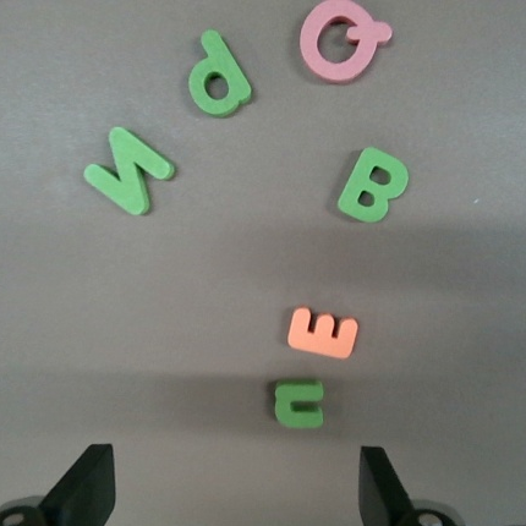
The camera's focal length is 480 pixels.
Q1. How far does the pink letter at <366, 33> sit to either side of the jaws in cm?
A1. 5.3 to the right

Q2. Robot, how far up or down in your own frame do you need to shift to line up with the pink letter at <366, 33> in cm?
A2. 17.1 up

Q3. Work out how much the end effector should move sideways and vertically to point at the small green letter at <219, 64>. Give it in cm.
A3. 1.0 to the left / 16.0 up

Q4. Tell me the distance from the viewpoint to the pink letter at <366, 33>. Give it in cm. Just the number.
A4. 20.1

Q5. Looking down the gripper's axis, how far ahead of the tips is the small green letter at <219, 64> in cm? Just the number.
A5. 5.5

